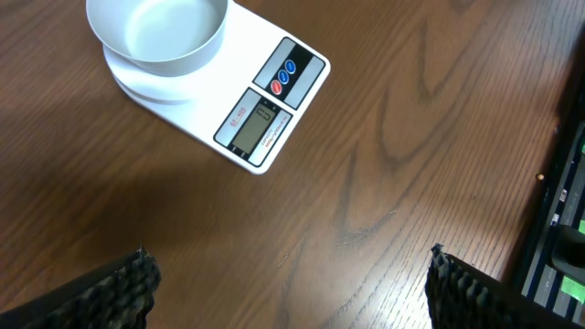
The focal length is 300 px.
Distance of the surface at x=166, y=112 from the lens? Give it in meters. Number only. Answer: 0.294
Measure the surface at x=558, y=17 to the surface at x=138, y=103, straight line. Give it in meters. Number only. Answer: 0.533
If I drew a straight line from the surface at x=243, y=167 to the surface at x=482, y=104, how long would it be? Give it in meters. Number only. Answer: 0.287
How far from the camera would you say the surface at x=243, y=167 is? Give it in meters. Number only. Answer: 0.309
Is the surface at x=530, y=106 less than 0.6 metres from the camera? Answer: Yep.
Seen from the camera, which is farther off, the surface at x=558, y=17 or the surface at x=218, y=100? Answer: surface at x=558, y=17
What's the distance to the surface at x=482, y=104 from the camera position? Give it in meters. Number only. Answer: 0.348
